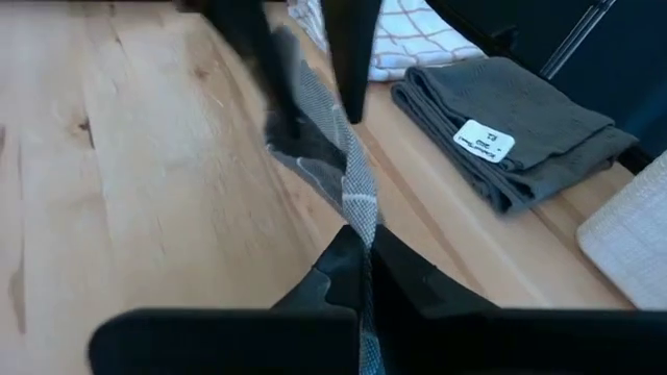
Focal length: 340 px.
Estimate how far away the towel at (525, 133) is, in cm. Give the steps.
Actual size ~ 19.1 cm
Opposite edges: (458, 63), (574, 183)
Size in the image = sqrt((574 - 458)**2 + (183 - 63)**2) = 167 px
Distance from the camera = focal length * actual size / size in the image = 340 * 19.1 / 167 = 38.9 cm
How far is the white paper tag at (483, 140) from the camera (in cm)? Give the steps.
Actual size ~ 5.1 cm
Opposite edges: (459, 130), (508, 152)
Size in the image = sqrt((508 - 459)**2 + (152 - 130)**2) = 54 px
Distance from the camera = focal length * actual size / size in the image = 340 * 5.1 / 54 = 32.1 cm
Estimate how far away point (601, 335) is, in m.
0.034
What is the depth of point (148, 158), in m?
0.263
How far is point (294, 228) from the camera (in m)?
0.254
